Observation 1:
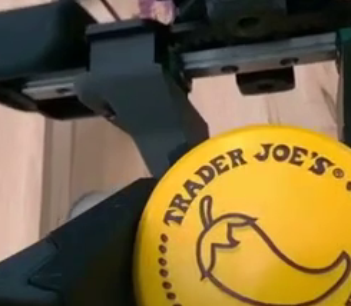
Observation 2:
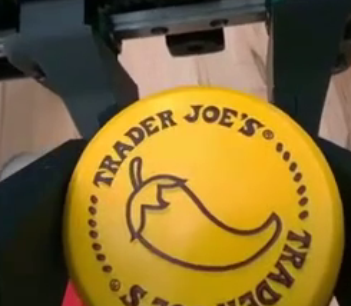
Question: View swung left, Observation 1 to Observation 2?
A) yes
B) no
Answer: B)

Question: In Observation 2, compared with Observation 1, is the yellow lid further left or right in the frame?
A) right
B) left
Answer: B)

